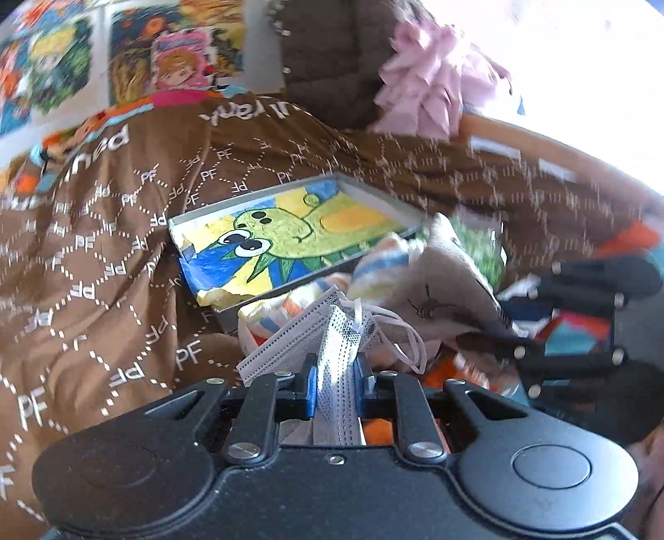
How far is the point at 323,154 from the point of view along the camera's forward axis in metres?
0.675

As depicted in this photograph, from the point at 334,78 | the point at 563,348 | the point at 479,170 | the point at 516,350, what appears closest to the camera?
the point at 516,350

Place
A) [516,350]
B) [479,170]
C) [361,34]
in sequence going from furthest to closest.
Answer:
[361,34], [479,170], [516,350]

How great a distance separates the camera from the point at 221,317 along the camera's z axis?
0.302m

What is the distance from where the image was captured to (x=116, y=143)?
49.4 centimetres

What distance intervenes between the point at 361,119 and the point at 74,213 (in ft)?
2.554

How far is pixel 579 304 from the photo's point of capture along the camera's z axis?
0.481ft

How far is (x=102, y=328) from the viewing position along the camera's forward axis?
0.756 feet

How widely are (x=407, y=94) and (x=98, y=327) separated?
2.460 feet

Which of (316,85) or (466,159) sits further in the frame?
(316,85)

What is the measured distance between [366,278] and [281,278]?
0.183 metres

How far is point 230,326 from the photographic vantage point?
1.025 ft

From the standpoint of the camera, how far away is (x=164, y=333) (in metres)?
0.268

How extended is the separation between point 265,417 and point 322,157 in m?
0.681

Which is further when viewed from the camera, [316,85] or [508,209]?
[316,85]

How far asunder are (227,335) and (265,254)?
16.3cm

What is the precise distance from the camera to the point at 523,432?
59 millimetres

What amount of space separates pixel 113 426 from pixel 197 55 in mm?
1232

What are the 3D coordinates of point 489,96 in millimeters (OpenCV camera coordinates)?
(400, -495, 623)

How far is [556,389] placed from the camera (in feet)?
0.407

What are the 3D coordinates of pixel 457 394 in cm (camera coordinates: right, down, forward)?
(3.7, 3.2, 8.4)

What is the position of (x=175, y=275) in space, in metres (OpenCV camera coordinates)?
(-0.199, -0.014, 0.350)

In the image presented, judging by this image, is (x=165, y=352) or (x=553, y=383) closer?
(x=553, y=383)
